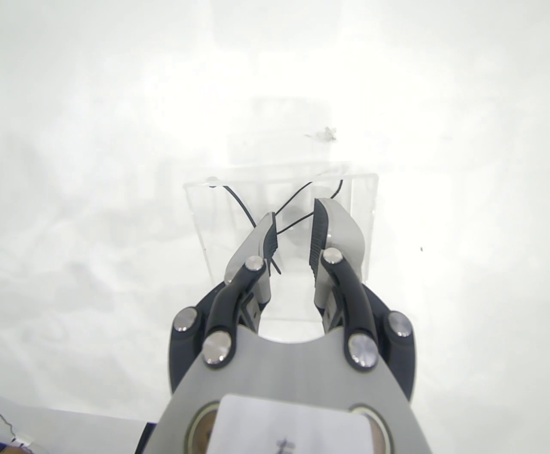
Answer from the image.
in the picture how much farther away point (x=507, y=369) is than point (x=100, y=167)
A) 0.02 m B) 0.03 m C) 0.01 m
B)
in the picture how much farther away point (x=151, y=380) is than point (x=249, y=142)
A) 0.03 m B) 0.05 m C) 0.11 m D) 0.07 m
C)
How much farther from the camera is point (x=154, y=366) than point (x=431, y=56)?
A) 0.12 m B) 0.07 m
A)
